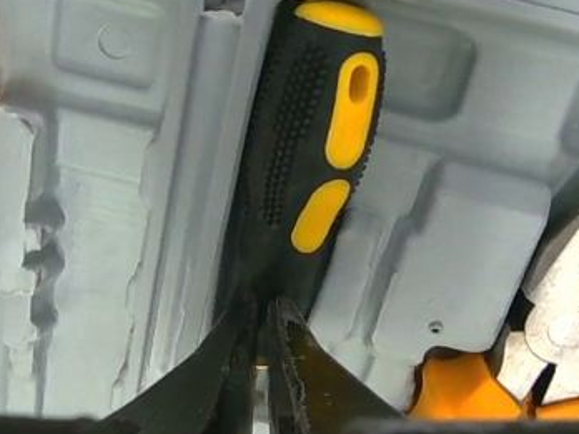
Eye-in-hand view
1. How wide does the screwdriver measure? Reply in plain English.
0.9 inches or so.
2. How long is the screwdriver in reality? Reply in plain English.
It comes to about 2.3 inches.
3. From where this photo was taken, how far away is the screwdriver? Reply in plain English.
I'd say 4.9 inches.
